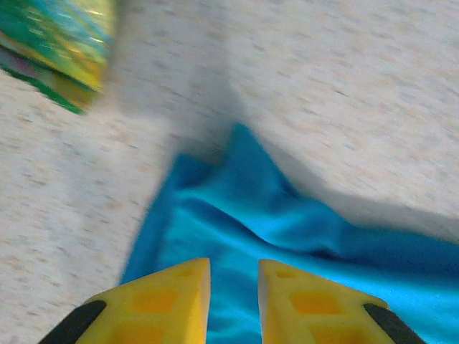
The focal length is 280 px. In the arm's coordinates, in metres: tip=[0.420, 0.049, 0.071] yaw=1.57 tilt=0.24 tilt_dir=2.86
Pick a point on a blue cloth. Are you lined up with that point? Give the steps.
Blue cloth: pixel (417, 274)
Spot straight below the gripper: (227, 215)
Offset right in the picture ≈ 0.107 m
Offset up in the picture ≈ -0.038 m
Picture right, in the arm's axes = (cos(yaw), sin(yaw)) = (cos(1.57), sin(1.57)) = (0.001, 1.000)
Picture up, in the arm's axes = (-sin(yaw), cos(yaw)) = (-1.000, 0.001)
Move = offset right · picture right + offset up · picture up = 0.107 · (0.001, 1.000) + (-0.038) · (-1.000, 0.001) = (0.038, 0.107) m
Goal = tip + move = (0.420, 0.049) + (0.038, 0.107) = (0.458, 0.156) m
Length of the move = √(0.038² + 0.107²) = 0.114 m
Lined up (within 0.02 m)? 0.114 ≥ 0.02, so no
